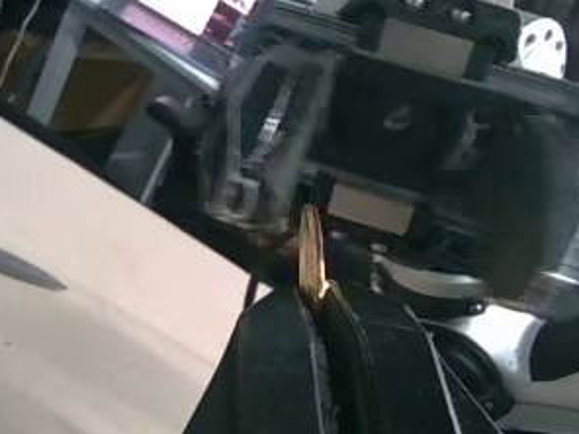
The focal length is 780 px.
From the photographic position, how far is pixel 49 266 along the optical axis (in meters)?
0.511

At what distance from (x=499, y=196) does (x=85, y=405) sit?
306mm

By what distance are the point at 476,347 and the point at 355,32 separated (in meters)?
0.204

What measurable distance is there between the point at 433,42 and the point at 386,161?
0.026 m

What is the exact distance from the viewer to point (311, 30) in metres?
0.162

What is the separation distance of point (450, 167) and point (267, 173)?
4.7cm

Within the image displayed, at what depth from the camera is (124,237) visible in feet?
2.007

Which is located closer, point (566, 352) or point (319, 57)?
point (319, 57)

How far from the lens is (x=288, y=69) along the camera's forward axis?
15.4 cm

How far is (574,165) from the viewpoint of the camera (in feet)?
0.507

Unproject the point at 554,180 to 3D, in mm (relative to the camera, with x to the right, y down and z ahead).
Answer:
(51, -7, 153)

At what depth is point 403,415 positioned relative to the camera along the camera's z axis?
6.5cm

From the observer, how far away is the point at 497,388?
1.102 ft

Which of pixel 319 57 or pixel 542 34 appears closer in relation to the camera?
pixel 319 57

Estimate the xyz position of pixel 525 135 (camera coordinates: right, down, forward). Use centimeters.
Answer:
(4.8, -1.6, 16.2)

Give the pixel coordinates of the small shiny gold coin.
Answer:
(311, 247)

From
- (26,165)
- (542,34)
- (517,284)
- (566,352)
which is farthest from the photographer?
(26,165)

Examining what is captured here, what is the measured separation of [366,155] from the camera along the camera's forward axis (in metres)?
0.165
